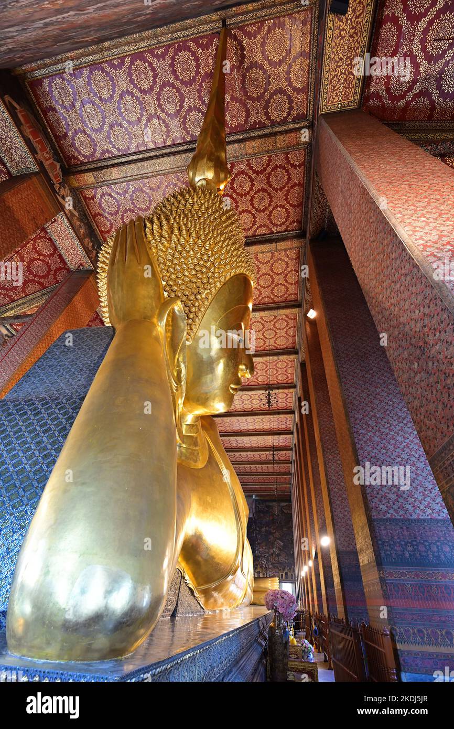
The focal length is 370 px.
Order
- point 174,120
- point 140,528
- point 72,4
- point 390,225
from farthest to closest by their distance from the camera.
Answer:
point 174,120, point 72,4, point 390,225, point 140,528

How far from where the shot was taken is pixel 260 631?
146 cm

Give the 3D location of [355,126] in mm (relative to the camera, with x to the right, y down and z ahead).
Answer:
(1015, -1886, 2922)

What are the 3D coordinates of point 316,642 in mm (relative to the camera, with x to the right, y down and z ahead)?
(1612, 5006, 6656)

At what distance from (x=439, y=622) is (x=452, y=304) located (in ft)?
6.76

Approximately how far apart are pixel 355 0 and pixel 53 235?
12.9 ft

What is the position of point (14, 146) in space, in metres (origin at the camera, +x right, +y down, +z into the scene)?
(-2.18, -2.24, 3.79)

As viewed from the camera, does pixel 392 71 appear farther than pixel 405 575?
Yes

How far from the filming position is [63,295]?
471 centimetres

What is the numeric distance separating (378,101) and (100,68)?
260 centimetres

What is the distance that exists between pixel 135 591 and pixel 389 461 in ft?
8.97

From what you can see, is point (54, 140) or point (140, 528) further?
point (54, 140)

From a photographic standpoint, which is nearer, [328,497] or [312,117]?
[312,117]

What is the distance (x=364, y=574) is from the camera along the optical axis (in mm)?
2869

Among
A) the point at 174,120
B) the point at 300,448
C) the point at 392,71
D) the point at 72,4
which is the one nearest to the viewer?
the point at 72,4

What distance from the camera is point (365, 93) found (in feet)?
10.8

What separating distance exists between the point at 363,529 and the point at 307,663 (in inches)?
58.9

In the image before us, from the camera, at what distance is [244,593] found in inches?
59.1

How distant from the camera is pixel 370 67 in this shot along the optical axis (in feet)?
10.5

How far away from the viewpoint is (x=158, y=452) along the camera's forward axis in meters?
0.68

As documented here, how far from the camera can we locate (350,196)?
2.36 metres

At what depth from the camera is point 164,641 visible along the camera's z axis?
63cm

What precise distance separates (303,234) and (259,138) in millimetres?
1305
